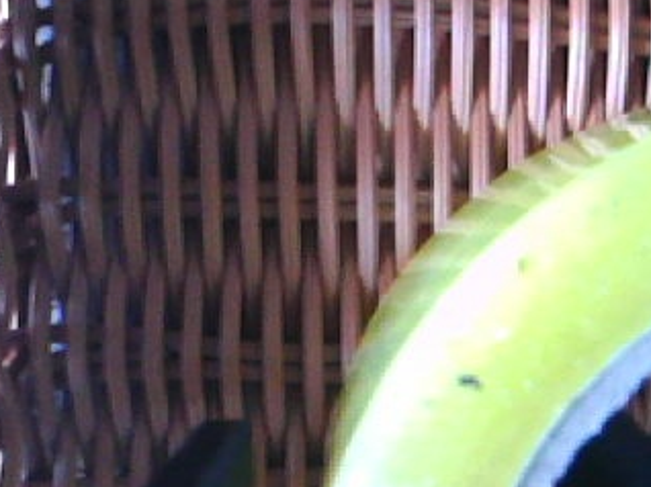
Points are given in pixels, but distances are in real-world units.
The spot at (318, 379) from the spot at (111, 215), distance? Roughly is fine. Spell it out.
Four centimetres
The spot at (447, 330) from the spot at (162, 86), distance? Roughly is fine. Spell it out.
Seven centimetres
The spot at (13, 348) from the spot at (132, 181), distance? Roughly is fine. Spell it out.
Three centimetres
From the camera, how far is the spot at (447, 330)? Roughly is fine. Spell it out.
Nine centimetres
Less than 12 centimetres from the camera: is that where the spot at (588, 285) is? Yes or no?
Yes
